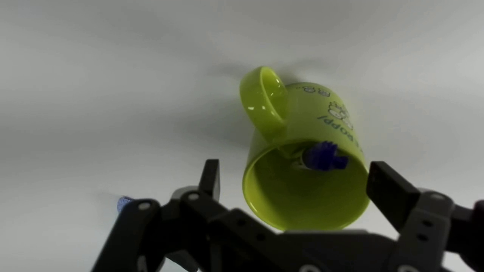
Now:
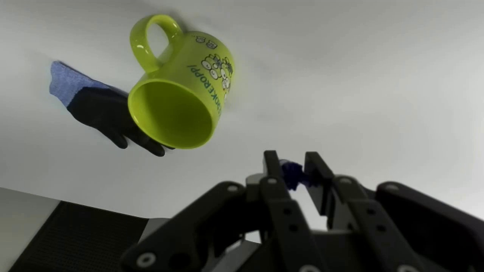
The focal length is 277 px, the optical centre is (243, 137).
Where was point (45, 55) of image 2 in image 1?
[110, 193]
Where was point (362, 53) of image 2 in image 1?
[455, 118]
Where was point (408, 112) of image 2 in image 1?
out of view
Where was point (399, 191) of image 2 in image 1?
on the gripper
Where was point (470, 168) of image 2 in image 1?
out of view
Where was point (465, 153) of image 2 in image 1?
out of view
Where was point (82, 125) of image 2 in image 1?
hidden
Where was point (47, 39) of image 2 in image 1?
[113, 178]
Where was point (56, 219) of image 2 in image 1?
out of view
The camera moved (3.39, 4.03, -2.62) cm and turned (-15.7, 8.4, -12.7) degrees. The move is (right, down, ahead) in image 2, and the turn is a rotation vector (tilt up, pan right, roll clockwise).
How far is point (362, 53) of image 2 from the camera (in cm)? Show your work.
Same point in image 1: (455, 118)
Lens distortion: small
Corrected for the turn = (455, 118) rotated by (15.7, -8.4, 12.7) degrees = (410, 86)
Disparity in x = 410 − 362 = 48 px
Pixels from centre = 410 − 243 = 167 px
Depth = (focal length × move right − pixels from centre × move ahead) / disparity = (277 × 3.39 − 167 × (-2.62)) / 48 = (939.03 − (-437.54)) / 48 = 1376.57 / 48 = 28.7 cm
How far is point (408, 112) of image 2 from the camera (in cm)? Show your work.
Same point in image 1: out of view, so can't triangulate
Depth by eye ≈ 33.6 cm
